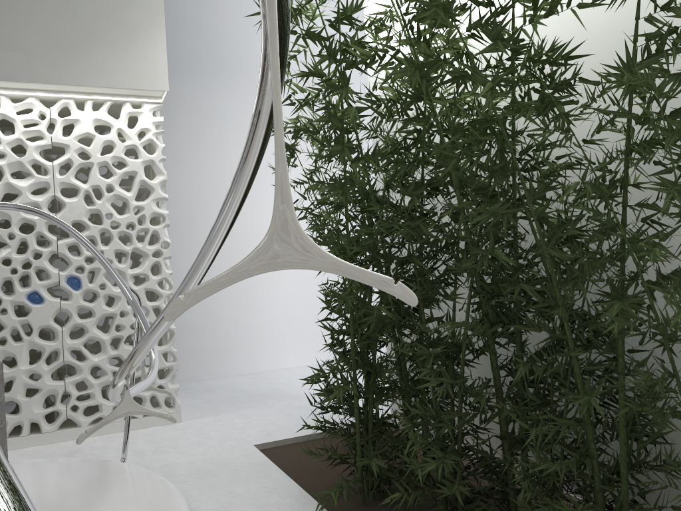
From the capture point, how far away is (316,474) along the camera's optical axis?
4.14 m

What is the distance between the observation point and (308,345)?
343 inches

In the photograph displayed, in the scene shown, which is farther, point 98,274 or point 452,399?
point 98,274

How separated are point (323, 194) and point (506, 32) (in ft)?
6.51

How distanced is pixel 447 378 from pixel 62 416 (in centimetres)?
389

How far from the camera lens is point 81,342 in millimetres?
5381

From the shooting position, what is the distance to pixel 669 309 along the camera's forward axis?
9.12 feet

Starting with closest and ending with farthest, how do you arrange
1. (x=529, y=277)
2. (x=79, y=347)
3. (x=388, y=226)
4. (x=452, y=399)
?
(x=529, y=277), (x=452, y=399), (x=388, y=226), (x=79, y=347)

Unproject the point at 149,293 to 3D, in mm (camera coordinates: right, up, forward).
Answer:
(-2168, -426, 6687)

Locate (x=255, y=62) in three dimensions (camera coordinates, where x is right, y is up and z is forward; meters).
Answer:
(-1.23, 2.81, 8.57)

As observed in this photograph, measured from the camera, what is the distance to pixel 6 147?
17.1 ft

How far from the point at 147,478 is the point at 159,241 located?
259 cm

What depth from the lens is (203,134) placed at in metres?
8.21

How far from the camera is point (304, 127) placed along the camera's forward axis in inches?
162

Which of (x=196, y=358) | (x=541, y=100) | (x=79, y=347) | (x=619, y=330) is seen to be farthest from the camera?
(x=196, y=358)

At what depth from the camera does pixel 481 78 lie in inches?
91.1

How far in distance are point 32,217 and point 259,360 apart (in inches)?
155

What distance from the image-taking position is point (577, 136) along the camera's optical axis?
322cm

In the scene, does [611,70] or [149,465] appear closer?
[611,70]

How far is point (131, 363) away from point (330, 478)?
2.13 metres

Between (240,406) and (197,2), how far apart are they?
561 cm

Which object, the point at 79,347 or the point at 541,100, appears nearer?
the point at 541,100

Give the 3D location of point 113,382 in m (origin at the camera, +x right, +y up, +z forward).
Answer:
(-0.98, -0.55, 2.55)
